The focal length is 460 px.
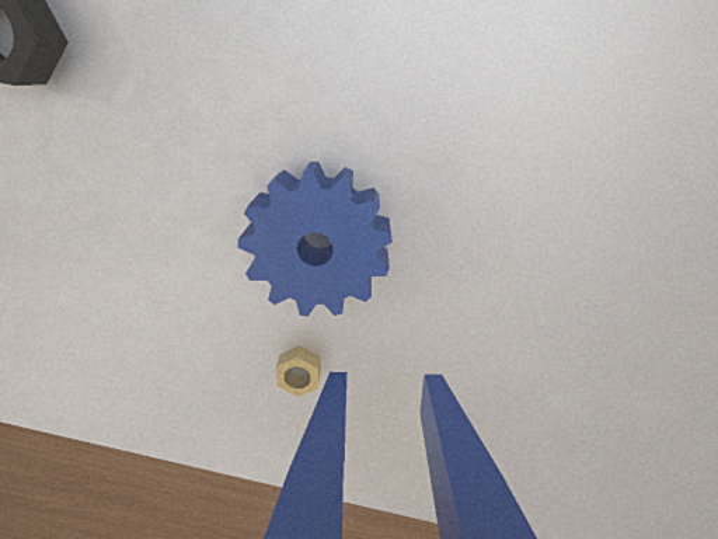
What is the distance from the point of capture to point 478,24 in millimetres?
161

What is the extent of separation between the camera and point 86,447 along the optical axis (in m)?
1.123

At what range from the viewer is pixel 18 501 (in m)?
1.205

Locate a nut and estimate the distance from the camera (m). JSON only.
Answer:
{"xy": [293, 379], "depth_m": 0.219}

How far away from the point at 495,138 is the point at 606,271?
0.255 feet

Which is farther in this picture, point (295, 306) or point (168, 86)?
point (295, 306)

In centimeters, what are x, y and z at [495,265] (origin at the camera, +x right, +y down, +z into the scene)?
(5.9, -0.2, 19.8)

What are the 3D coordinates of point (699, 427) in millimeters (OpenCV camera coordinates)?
(171, 79, 230)

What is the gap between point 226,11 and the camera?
161mm

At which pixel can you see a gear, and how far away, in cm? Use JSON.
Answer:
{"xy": [307, 261], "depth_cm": 18.0}

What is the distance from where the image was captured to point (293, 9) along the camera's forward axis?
16.1 cm

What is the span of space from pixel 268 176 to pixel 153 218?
5.3 centimetres

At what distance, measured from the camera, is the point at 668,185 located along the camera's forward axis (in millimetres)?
182

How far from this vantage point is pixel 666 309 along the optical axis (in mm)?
204

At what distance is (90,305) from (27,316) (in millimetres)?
32

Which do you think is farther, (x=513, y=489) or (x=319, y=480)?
(x=513, y=489)

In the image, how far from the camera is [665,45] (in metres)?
0.163

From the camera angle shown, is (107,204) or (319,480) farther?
(107,204)

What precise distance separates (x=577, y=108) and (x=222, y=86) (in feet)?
0.437
